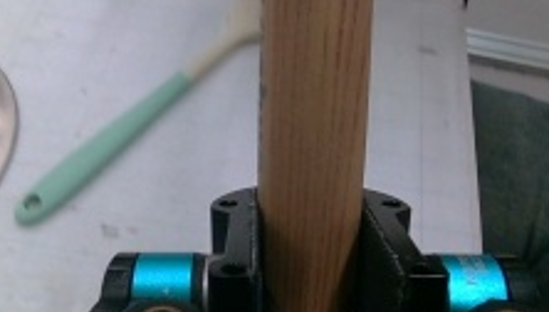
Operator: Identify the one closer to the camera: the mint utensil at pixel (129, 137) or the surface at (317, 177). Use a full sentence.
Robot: When the mint utensil at pixel (129, 137) and the surface at (317, 177) are compared by distance to the camera, the closer is the surface at (317, 177).
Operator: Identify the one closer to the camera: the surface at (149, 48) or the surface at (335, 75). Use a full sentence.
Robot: When the surface at (149, 48) and the surface at (335, 75) are compared by distance to the camera, the closer is the surface at (335, 75).
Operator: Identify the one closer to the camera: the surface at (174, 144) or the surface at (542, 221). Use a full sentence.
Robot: When the surface at (174, 144) and the surface at (542, 221) are compared by distance to the camera, the closer is the surface at (174, 144).
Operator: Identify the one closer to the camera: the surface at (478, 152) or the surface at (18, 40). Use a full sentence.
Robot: When the surface at (478, 152) and the surface at (18, 40) are compared by distance to the camera, the closer is the surface at (18, 40).
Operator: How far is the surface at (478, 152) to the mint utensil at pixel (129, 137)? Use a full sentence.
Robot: A string stretched from the surface at (478, 152) to the mint utensil at pixel (129, 137) would measure 23.0 cm.
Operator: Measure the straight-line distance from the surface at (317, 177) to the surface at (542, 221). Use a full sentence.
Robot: A string stretched from the surface at (317, 177) to the surface at (542, 221) would measure 29.8 cm.
